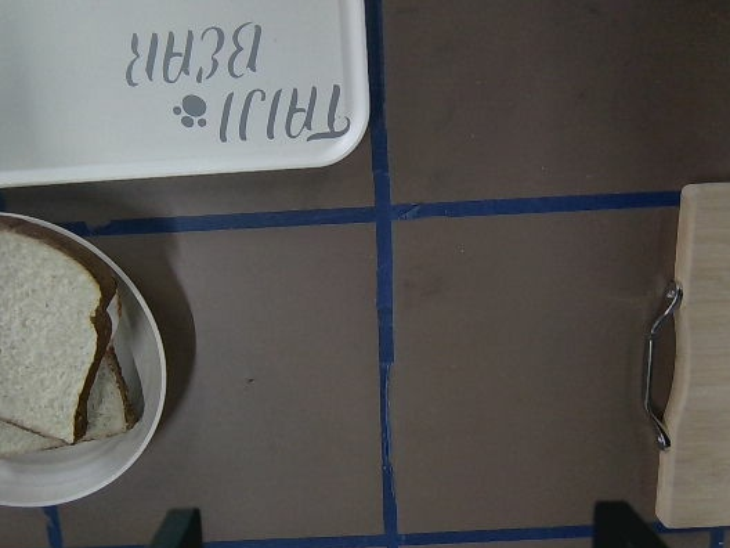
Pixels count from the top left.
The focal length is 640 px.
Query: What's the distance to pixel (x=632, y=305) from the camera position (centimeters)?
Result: 42.7cm.
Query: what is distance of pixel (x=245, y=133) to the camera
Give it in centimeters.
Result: 39.3cm.
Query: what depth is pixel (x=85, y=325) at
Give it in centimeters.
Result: 37.6cm.
